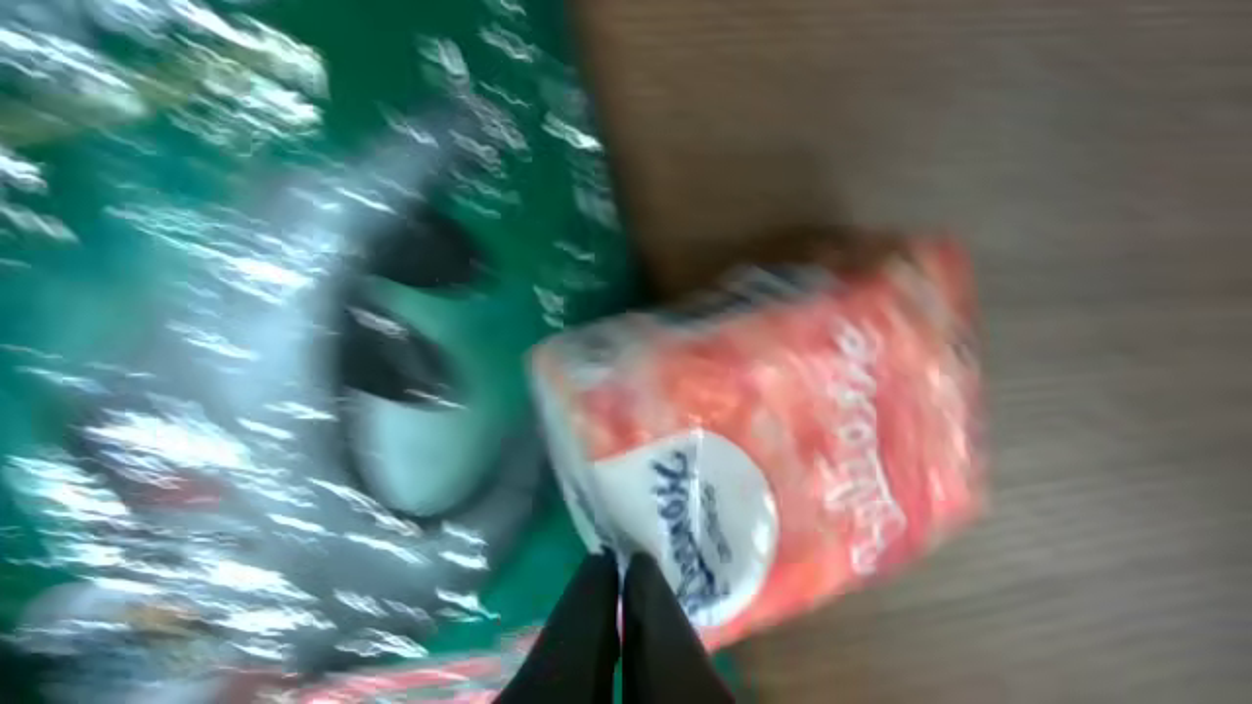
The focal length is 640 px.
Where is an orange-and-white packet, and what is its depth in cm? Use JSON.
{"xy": [763, 411], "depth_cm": 9.5}
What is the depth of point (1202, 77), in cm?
12.7
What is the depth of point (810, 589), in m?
0.104
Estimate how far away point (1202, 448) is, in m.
0.156
